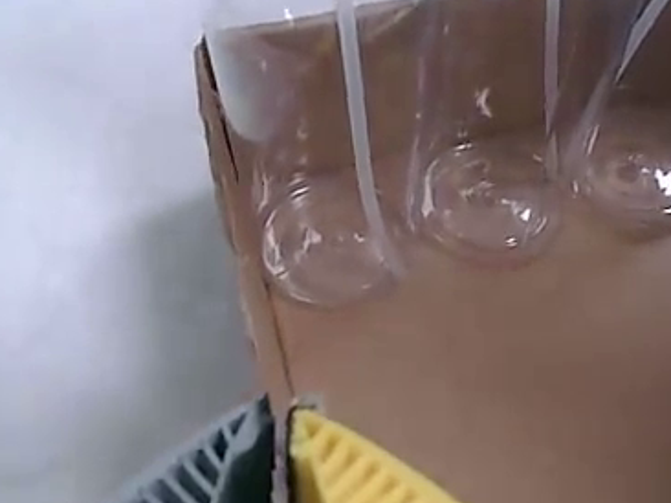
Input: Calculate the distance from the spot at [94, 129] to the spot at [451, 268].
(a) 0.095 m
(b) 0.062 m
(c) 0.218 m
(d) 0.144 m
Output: a
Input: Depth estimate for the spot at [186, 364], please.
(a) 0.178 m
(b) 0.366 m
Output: a
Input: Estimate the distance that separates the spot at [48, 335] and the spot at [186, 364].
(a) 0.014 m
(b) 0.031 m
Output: b
